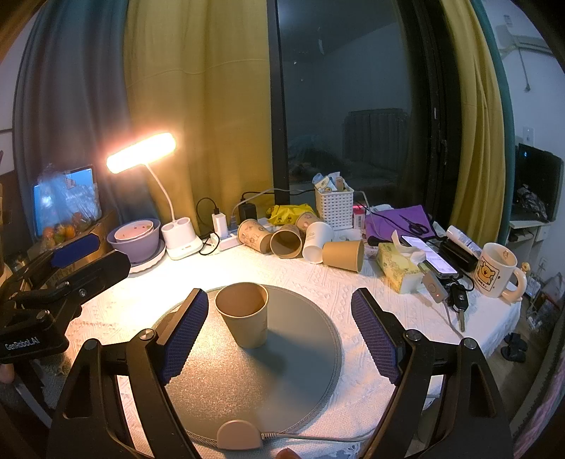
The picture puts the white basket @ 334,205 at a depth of 58.9 cm.
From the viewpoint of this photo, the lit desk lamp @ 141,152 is 35.4 cm away.
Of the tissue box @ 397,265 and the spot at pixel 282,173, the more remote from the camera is the spot at pixel 282,173.
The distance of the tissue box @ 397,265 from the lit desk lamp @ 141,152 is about 55.5 cm.
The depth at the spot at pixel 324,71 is 64.7 cm.
